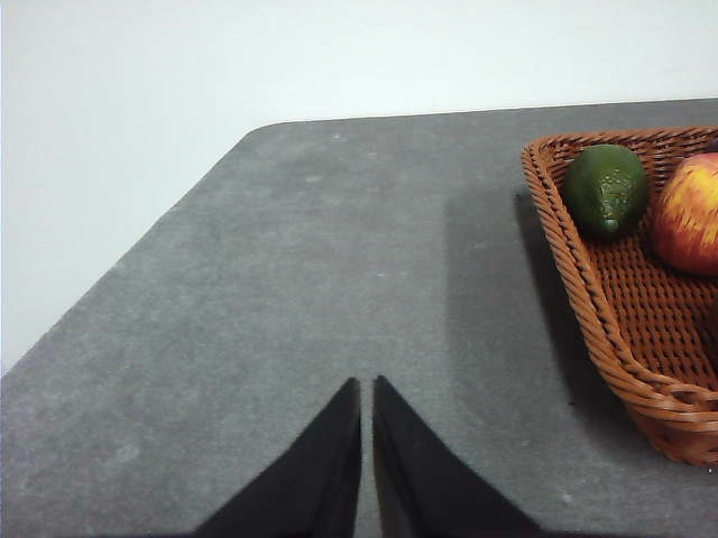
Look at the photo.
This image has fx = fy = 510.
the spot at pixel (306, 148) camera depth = 660 millimetres.
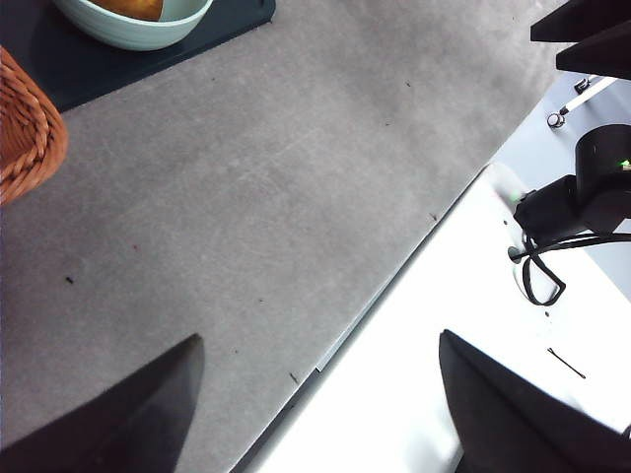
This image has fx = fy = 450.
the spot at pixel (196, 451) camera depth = 271 millimetres.
